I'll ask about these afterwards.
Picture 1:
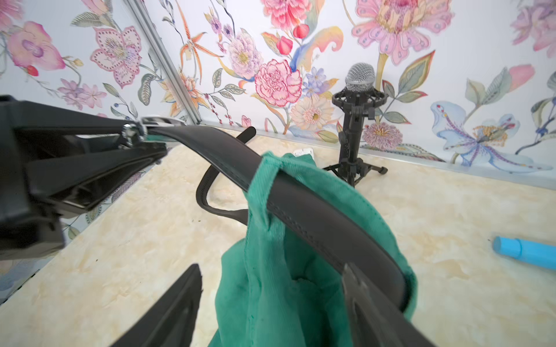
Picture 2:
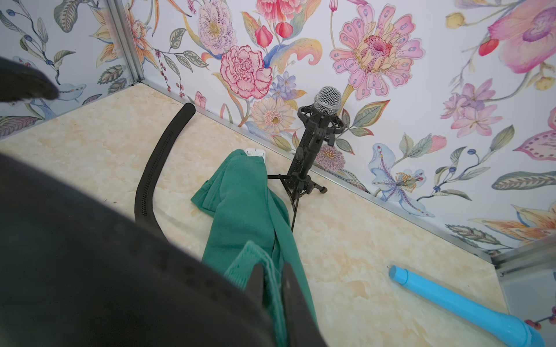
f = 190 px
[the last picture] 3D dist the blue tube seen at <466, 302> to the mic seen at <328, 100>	42 centimeters
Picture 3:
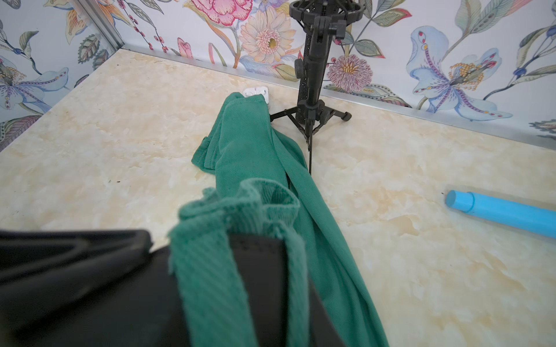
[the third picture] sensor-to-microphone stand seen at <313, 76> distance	25 centimeters
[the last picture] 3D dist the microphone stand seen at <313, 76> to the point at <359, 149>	17 centimeters
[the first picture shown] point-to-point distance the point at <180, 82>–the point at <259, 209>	81 centimeters
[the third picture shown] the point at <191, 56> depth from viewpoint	56 centimeters
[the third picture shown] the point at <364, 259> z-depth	28 centimeters
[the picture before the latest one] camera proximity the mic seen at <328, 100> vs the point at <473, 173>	the mic seen at <328, 100>
